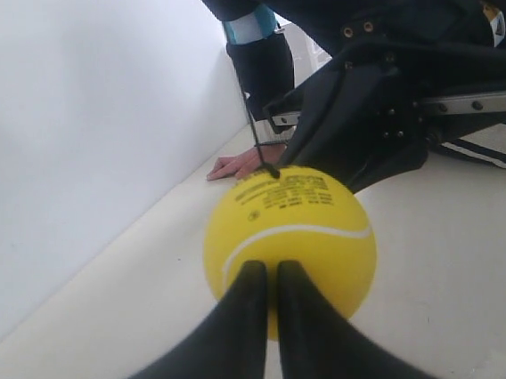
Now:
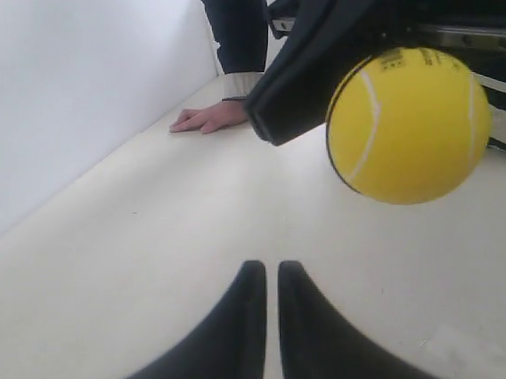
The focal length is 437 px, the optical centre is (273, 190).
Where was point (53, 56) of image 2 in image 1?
[99, 120]
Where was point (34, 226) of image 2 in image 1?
[86, 279]
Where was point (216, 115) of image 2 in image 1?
[249, 160]
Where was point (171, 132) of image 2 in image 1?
[208, 180]
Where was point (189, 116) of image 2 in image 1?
[224, 163]
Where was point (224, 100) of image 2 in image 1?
[255, 145]
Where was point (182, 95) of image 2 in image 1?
[215, 145]
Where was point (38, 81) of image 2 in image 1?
[86, 144]
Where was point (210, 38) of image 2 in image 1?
[239, 91]
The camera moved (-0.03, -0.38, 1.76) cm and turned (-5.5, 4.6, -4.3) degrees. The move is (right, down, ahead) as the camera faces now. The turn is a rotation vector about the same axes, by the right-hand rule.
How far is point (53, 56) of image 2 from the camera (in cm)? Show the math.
Same point in image 1: (99, 120)
Lens distortion: small
With the camera's turn undone = (99, 120) rotated by (5.5, -4.6, 4.3) degrees = (60, 58)
Disparity in x = 60 - 53 = 7 px, too small to triangulate
Depth by eye ~ 64.6 cm
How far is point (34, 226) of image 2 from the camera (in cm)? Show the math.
Same point in image 1: (86, 279)
Lens distortion: small
With the camera's turn undone = (86, 279) rotated by (5.5, -4.6, 4.3) degrees = (41, 223)
Disparity in x = 41 - 34 = 7 px, too small to triangulate
Depth by eye ~ 60.5 cm
